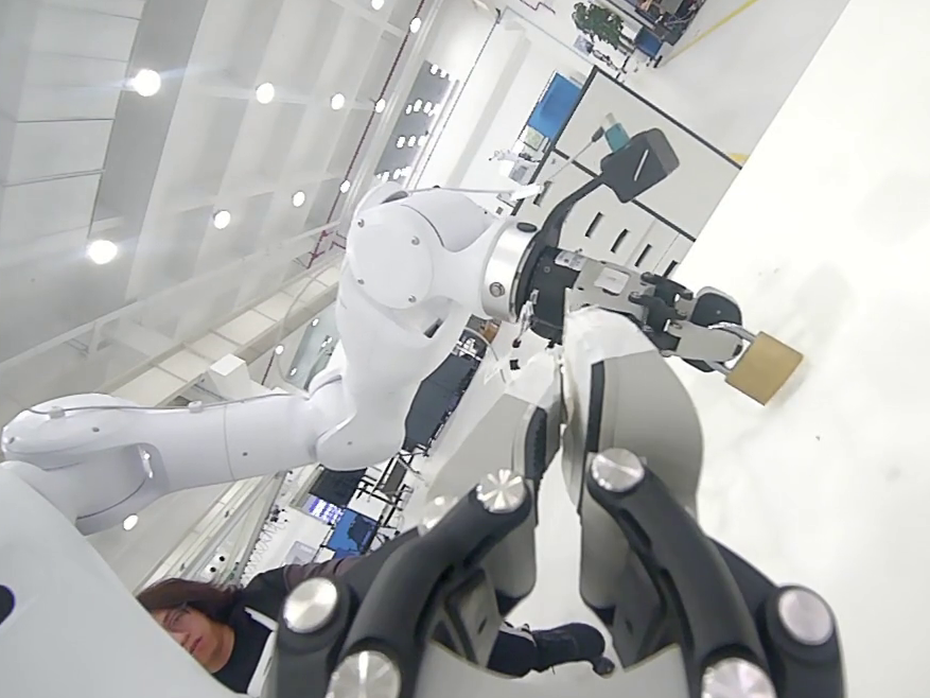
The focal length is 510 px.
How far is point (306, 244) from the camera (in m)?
5.765
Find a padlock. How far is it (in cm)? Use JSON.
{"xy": [767, 367], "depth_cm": 35.5}
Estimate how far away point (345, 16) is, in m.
4.411
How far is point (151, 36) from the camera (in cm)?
295.3
